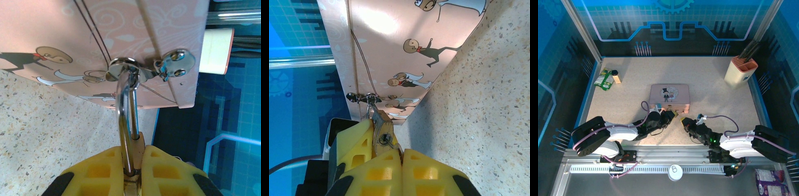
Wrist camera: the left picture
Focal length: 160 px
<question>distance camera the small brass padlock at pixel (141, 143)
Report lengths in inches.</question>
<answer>3.3</answer>
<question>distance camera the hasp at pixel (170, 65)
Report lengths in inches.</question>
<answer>2.5</answer>
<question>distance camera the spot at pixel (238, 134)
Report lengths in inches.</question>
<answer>22.9</answer>
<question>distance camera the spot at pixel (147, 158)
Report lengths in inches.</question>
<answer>3.0</answer>
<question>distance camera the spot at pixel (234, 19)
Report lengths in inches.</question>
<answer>26.3</answer>
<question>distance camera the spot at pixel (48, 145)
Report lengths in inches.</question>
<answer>6.2</answer>
